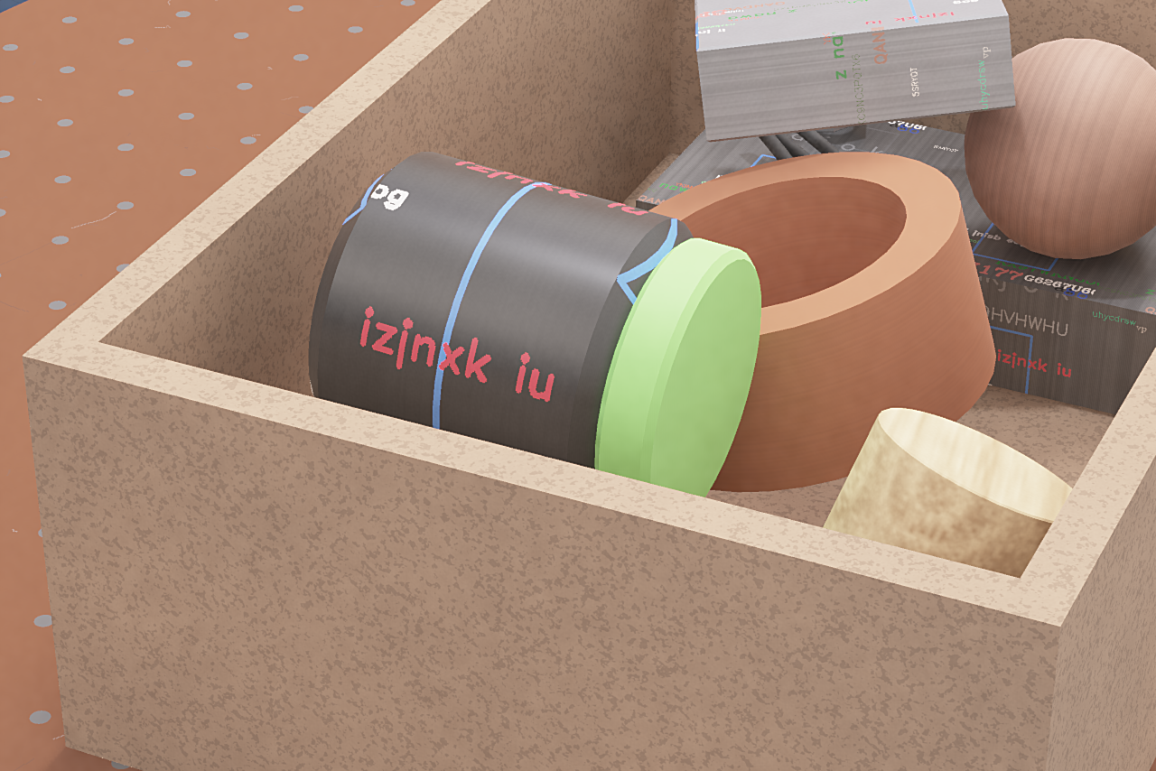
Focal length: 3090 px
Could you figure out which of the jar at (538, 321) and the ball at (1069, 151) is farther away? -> ball
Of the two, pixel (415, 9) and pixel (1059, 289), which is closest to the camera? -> pixel (1059, 289)
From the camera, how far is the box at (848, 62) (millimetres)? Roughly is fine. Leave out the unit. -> 886
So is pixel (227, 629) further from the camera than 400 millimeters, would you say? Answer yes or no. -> Yes
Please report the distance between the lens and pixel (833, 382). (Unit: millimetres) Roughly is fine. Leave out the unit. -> 818
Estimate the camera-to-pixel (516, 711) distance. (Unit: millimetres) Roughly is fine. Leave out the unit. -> 733
